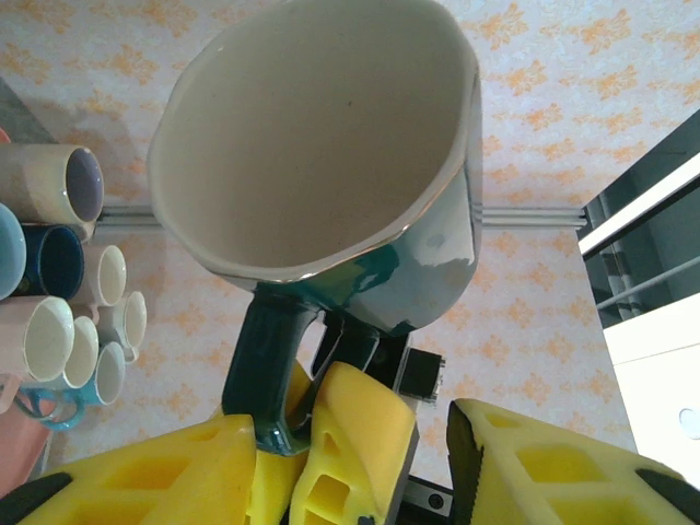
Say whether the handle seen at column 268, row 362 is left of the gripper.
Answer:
yep
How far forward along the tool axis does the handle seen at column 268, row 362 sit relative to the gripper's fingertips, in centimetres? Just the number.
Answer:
0.9
